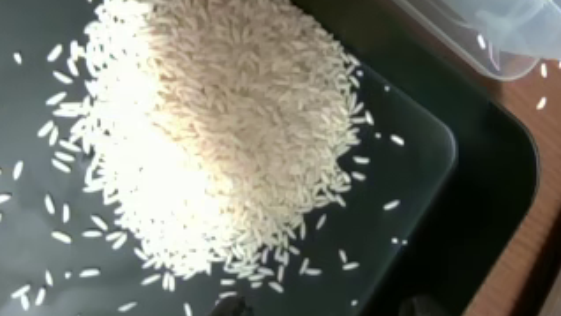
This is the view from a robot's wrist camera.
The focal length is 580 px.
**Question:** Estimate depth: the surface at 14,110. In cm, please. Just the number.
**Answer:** 19.1

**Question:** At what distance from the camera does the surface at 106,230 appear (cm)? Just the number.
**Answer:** 20.7

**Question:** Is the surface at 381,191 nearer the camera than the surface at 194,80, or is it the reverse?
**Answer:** surface at 194,80

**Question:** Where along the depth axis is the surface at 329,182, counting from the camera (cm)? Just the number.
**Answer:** 22.5

